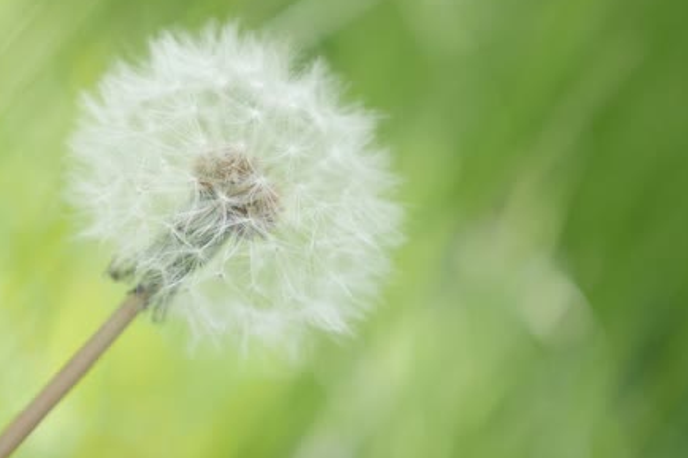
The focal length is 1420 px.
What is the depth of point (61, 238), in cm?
24.9
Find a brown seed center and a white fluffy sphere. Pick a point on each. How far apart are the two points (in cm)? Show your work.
Brown seed center: pixel (238, 190), depth ~ 17.8 cm
White fluffy sphere: pixel (236, 187), depth ~ 17.8 cm
Offset across the image ~ 0.0 cm
Depth offset = 17.8 - 17.8 = 0.0 cm
Total distance = sqrt(offset across the image**2 + depth offset**2) = sqrt(0.0**2 + 0.0**2) = 0.0 cm
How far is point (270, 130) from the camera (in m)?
0.189
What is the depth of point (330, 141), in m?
0.193
